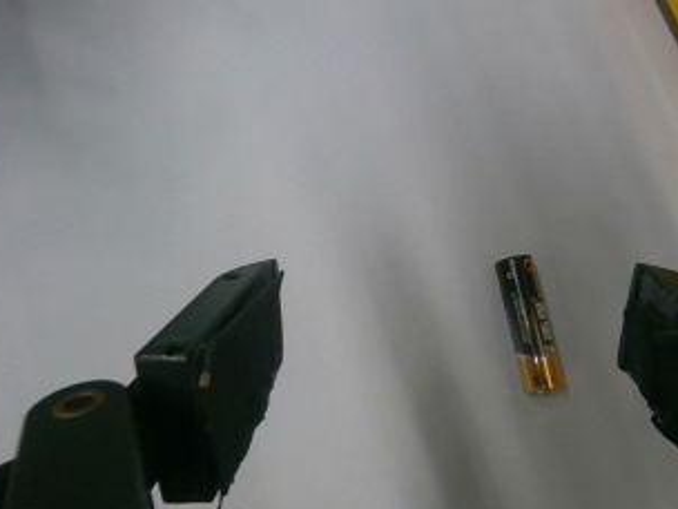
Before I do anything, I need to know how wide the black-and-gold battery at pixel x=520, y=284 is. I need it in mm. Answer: around 13 mm
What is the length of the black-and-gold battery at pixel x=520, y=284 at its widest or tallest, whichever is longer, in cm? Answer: around 4.8 cm
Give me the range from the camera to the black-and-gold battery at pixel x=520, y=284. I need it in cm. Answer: around 17.6 cm
